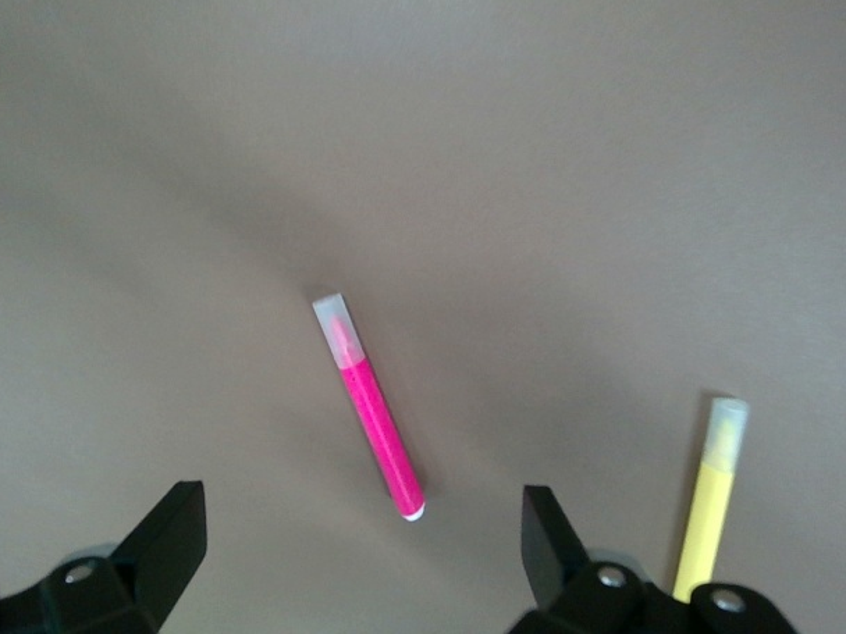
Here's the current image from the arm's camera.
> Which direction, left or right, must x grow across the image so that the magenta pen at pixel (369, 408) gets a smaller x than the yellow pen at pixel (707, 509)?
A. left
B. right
B. right
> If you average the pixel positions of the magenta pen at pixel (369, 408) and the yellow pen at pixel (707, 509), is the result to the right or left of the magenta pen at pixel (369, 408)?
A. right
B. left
A. right
